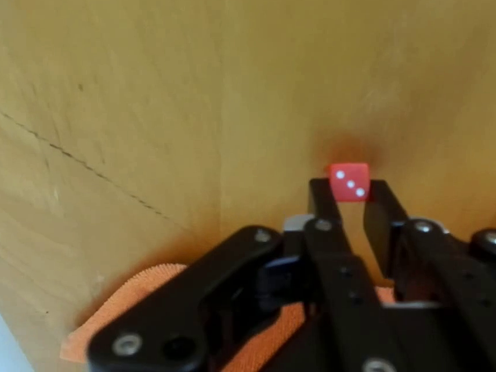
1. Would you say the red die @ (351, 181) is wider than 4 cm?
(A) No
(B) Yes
A
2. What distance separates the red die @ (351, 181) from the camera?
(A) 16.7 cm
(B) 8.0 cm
A
